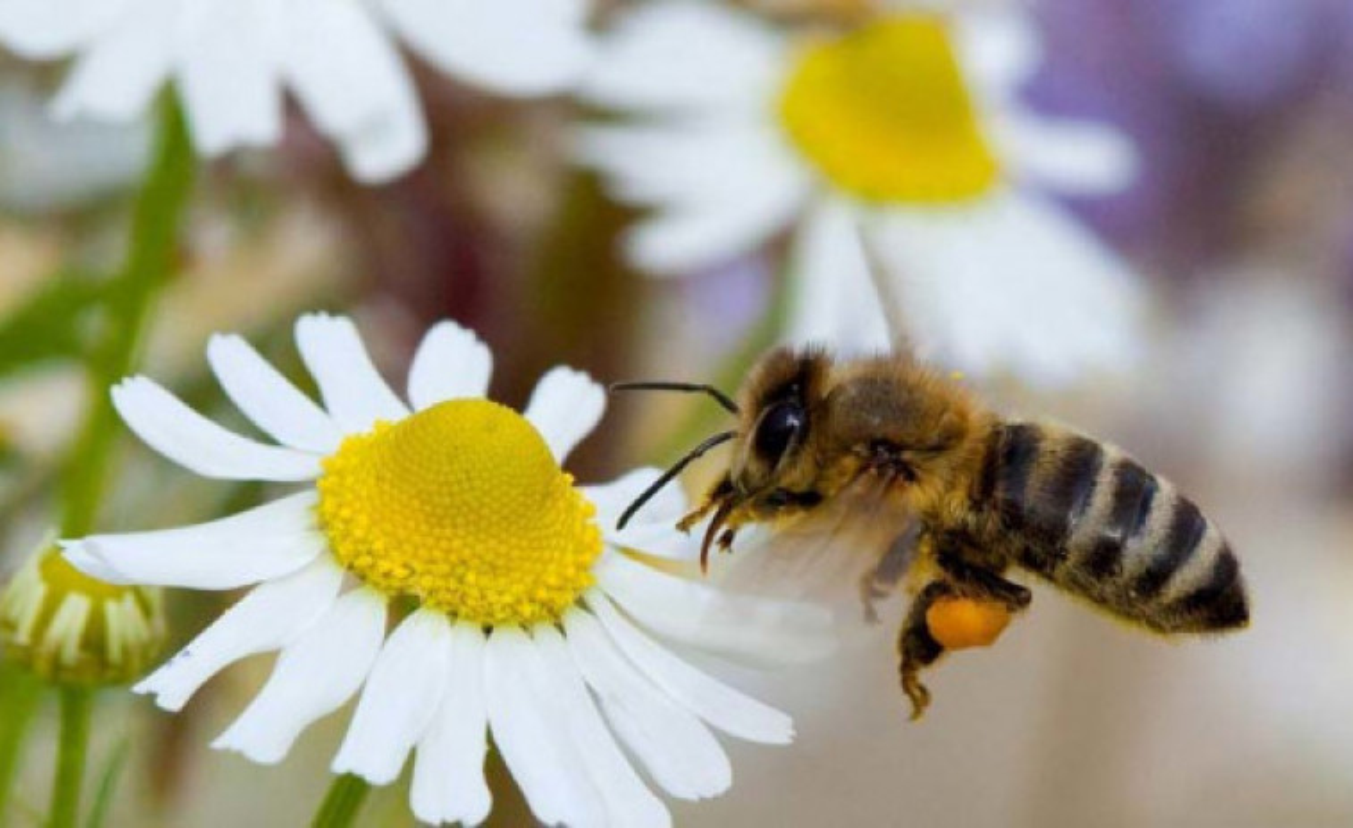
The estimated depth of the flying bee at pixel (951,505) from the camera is 100 millimeters.
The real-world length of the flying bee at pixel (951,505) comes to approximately 17 millimeters.
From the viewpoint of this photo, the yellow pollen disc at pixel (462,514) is 90 millimeters away.
